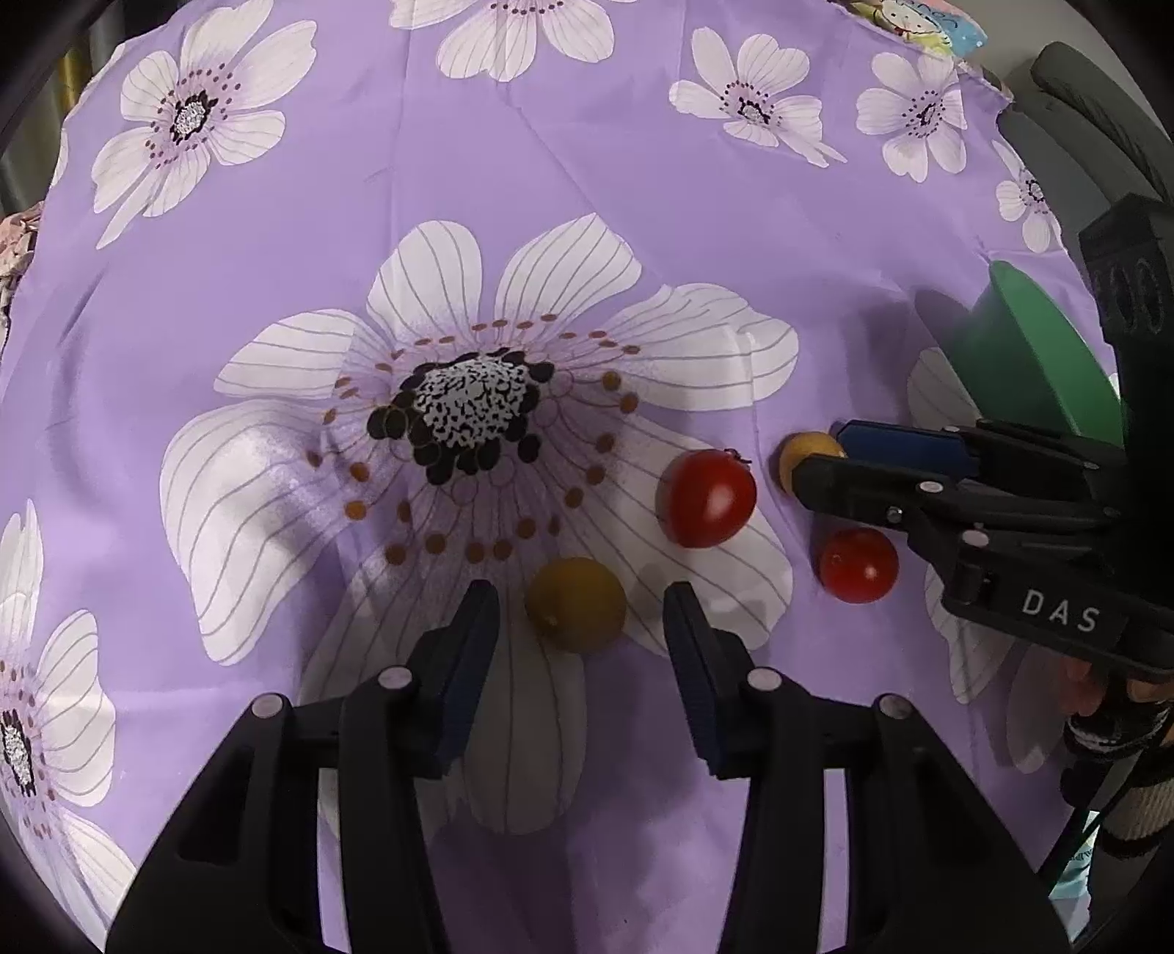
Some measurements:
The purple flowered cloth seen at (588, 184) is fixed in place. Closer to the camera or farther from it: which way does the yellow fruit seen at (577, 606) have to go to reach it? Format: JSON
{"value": "farther"}
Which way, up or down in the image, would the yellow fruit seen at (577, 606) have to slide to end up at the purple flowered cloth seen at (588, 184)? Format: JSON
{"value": "up"}
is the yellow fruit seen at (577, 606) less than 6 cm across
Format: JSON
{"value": true}
